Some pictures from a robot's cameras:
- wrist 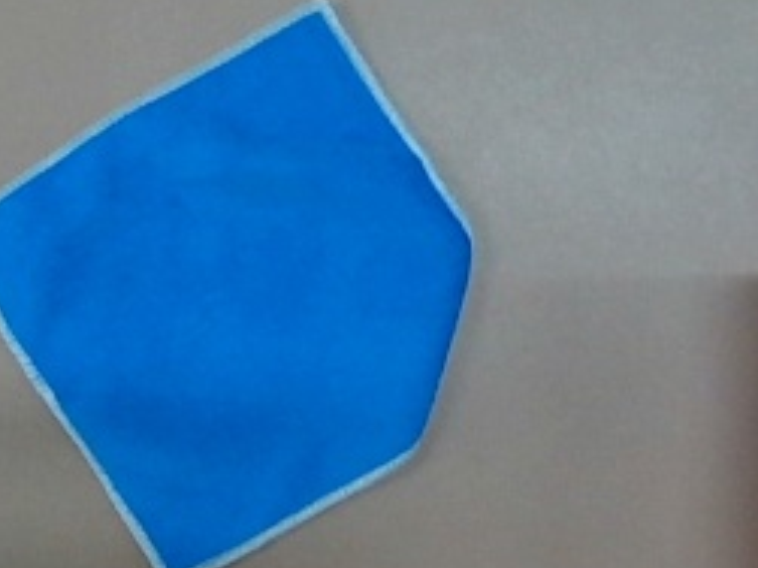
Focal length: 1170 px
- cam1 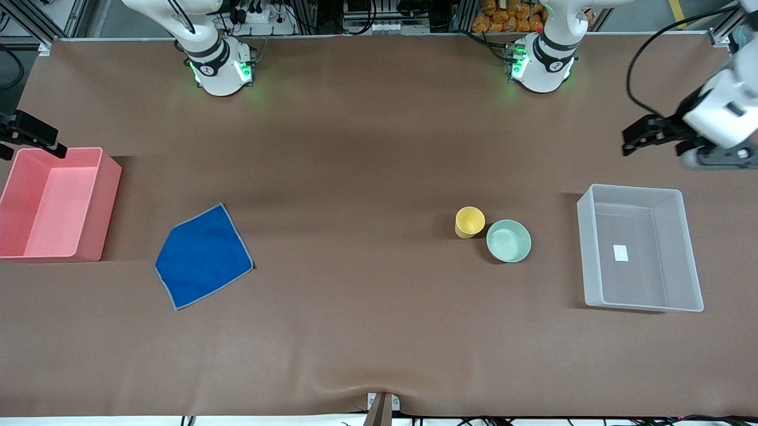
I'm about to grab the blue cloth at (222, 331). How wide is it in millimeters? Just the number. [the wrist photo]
240
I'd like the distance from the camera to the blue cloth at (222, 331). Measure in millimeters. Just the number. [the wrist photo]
624
